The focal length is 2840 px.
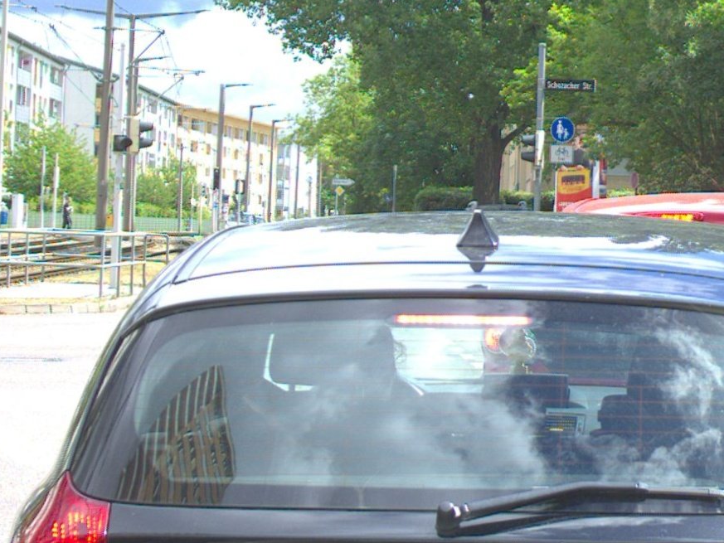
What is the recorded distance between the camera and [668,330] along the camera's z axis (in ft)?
14.3

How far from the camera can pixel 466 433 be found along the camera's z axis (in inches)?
186

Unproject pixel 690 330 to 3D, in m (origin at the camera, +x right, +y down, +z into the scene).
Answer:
(0.51, 0.09, 4.37)

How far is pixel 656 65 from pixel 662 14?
1617 mm

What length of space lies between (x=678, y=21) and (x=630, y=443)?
43819 mm

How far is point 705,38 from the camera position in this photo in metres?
48.0

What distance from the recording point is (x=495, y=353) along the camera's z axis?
14.5ft

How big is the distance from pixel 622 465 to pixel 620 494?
463 millimetres

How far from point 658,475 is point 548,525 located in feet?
2.02

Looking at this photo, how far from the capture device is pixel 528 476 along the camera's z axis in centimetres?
479

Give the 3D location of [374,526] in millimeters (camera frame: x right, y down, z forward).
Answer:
(18, 368, 4151)

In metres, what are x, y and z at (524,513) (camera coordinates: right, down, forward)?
(0.24, 0.36, 4.21)

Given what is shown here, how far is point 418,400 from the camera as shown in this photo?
6.17m

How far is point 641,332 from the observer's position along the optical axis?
454 cm

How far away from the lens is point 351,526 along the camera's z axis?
4189 millimetres

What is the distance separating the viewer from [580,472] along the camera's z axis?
466 cm
